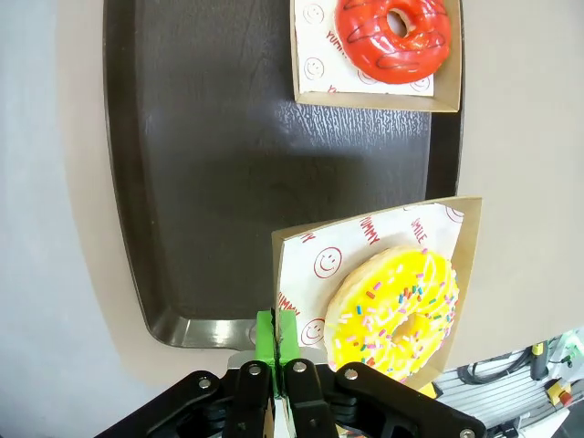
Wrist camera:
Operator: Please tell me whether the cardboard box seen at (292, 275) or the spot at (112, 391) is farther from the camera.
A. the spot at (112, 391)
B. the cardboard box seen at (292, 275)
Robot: A
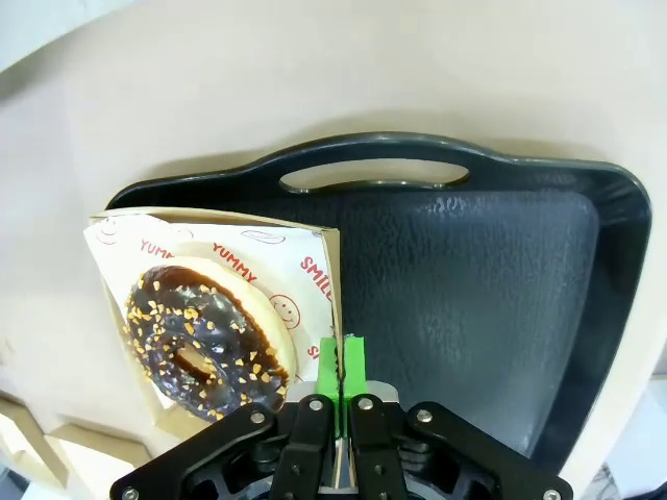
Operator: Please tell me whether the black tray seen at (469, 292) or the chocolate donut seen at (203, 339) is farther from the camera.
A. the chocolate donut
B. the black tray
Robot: B
